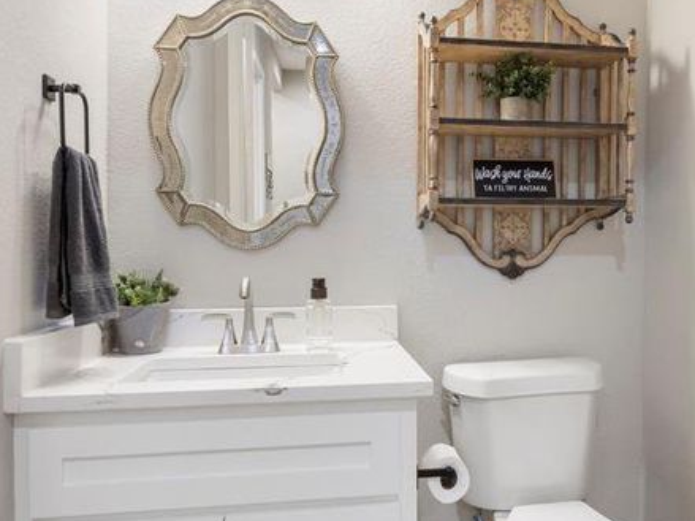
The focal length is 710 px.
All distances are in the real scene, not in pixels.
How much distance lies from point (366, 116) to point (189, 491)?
115 centimetres

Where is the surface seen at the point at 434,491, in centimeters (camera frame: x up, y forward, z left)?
(-54, 164, -21)

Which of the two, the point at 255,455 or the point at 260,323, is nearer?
the point at 255,455

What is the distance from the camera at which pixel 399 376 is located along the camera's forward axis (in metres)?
1.54

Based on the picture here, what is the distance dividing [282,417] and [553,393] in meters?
0.81

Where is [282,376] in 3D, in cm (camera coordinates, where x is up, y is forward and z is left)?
(-29, 180, 16)

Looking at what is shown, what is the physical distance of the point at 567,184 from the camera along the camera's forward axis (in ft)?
6.96

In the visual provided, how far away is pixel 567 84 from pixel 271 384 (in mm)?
1314

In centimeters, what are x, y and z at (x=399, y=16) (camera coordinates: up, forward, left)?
(72, 209, -16)

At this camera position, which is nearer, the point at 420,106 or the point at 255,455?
the point at 255,455

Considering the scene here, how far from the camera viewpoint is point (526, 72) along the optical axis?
1.97m

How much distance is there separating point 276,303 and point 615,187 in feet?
3.46

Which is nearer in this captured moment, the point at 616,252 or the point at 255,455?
the point at 255,455

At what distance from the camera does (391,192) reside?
2.10m

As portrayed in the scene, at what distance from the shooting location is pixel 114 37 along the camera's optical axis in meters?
2.04

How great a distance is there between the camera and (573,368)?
192cm

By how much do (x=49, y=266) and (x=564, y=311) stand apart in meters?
1.43

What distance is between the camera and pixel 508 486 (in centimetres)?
187

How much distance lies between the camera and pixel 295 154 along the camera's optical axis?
81.1 inches

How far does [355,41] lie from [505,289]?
860 mm

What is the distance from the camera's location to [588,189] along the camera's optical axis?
6.97 ft
